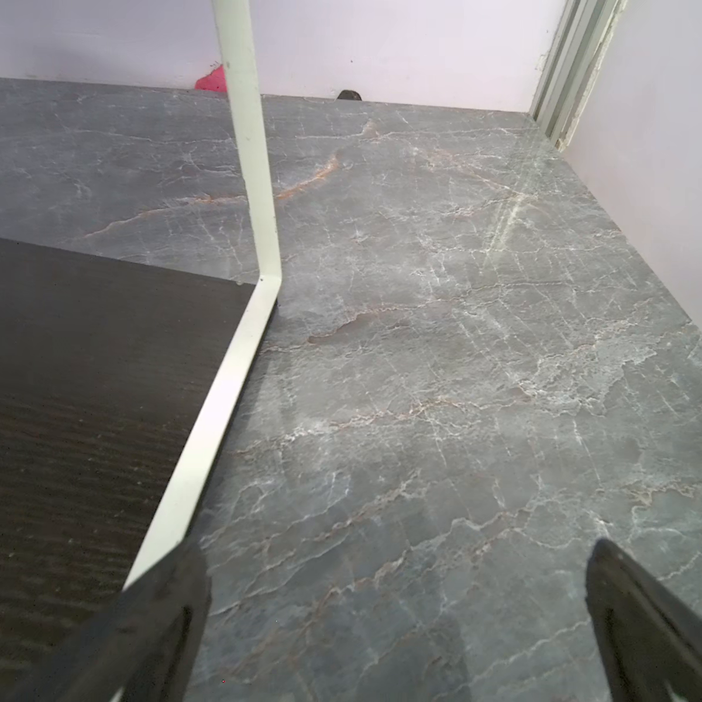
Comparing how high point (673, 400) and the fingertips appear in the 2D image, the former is higher.
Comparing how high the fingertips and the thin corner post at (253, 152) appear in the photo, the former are lower.
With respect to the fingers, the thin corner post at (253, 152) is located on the left.
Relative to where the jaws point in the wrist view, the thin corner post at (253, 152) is 8 cm up.
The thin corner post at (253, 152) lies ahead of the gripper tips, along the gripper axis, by 12 cm.
